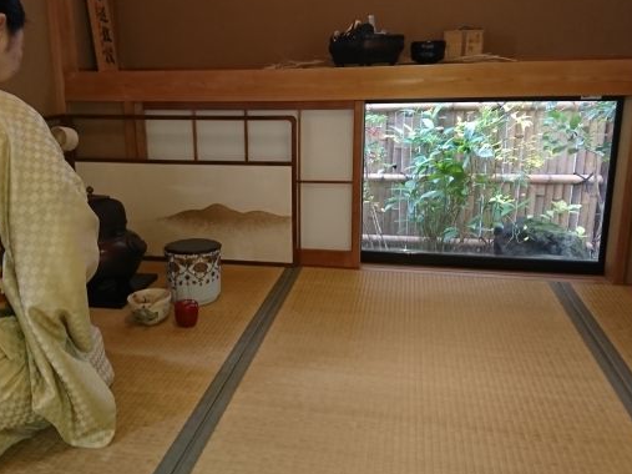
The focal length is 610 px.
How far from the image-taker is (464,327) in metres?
2.38

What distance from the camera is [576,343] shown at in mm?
2256

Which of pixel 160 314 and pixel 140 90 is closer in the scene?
pixel 160 314

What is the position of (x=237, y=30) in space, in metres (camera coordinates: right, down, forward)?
(-0.43, -1.14, 3.31)

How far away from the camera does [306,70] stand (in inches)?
112

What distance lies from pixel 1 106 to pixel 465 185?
2.45 meters

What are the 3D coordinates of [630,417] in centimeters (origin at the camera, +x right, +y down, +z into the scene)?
(87, 50, 180)

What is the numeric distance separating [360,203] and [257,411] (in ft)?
4.93

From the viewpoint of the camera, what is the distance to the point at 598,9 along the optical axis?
2997 millimetres

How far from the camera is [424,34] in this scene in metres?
3.16

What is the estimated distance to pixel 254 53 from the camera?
3.33 m

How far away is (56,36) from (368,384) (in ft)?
7.58

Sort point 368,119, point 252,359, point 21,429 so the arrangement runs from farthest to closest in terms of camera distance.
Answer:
point 368,119, point 252,359, point 21,429

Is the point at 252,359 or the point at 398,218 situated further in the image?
the point at 398,218

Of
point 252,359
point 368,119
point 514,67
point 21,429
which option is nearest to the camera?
point 21,429

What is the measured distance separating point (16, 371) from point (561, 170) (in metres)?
2.69

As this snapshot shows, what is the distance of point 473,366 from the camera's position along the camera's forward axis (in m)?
2.07

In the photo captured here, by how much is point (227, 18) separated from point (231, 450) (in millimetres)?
2470

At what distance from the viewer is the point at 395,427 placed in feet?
5.62

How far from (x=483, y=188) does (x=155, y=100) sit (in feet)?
5.78

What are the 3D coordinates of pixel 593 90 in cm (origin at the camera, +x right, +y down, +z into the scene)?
(118, -63, 270)

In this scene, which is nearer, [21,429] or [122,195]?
[21,429]

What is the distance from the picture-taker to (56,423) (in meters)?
1.54
